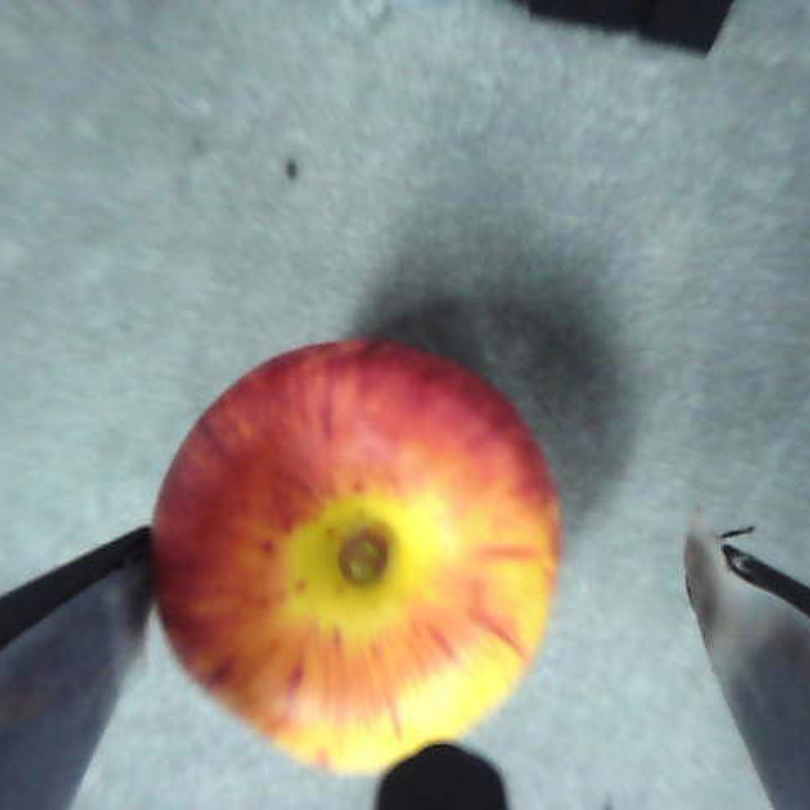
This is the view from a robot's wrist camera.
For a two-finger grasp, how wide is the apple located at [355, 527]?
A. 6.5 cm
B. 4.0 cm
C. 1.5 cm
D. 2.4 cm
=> A.
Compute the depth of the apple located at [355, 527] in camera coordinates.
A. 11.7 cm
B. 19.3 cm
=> A.
